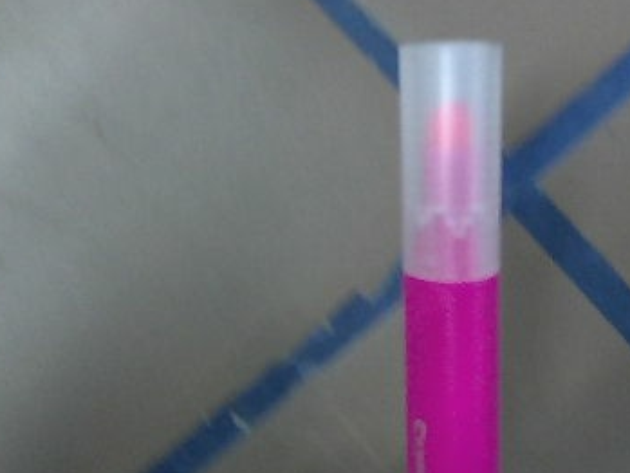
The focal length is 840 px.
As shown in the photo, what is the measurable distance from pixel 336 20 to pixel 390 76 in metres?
0.019

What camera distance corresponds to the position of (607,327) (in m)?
0.212

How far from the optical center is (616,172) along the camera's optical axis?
0.683ft

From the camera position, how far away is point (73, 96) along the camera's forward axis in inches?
8.20

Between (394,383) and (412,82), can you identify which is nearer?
(412,82)

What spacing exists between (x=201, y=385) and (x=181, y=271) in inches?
1.16

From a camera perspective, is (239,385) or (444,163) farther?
(239,385)

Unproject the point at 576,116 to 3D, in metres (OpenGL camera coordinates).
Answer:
(0.066, 0.030, -0.207)

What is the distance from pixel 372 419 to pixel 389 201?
57mm

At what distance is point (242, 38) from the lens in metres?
0.207

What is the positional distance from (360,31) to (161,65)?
0.049 metres

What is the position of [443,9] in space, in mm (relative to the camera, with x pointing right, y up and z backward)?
(32, 56, -205)

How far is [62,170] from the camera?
0.210 metres

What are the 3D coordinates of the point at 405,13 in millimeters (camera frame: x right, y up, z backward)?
(22, 55, -206)

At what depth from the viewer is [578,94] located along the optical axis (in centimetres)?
20.7

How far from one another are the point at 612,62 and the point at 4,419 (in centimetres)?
17.7

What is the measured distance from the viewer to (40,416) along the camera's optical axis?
0.216 meters

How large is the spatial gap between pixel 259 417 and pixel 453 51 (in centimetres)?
12.0

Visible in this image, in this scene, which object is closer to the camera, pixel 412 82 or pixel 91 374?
pixel 412 82

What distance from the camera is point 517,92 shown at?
20.7 centimetres

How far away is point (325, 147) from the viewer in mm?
209
